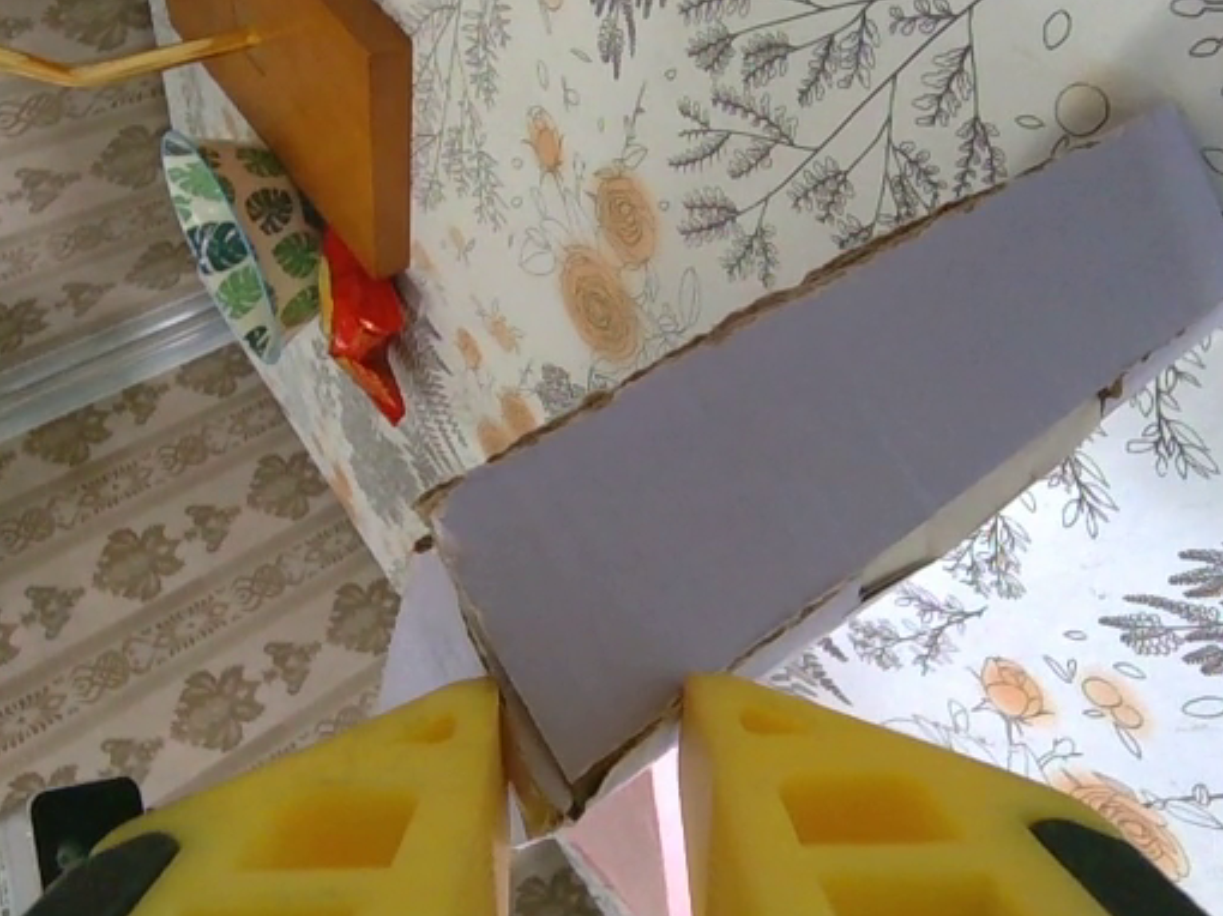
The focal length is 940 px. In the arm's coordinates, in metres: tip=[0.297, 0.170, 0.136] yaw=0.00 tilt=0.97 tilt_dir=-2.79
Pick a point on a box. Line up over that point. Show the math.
Box: at (823, 418)
Spot straight below the gripper: (756, 614)
Offset right in the picture ≈ -0.008 m (as if seen from straight overhead; perspective puts the point's pixel right of the landing spot)
Offset up in the picture ≈ 0.015 m
Picture right, in the arm's axes = (cos(yaw), sin(yaw)) = (cos(0.00), sin(0.00)) = (1.000, 0.000)
Picture up, in the arm's axes = (-sin(yaw), cos(yaw)) = (0.000, 1.000)
Move = offset right × picture right + offset up × picture up = -0.008 × (1.000, 0.000) + 0.015 × (0.000, 1.000) = (-0.008, 0.015) m
Target = tip + move = (0.297, 0.170) + (-0.008, 0.015) = (0.289, 0.185) m
Length of the move = √((-0.008)² + 0.015²) = 0.017 m
Lined up already (within 0.02 m)? 0.017 < 0.02, so yes
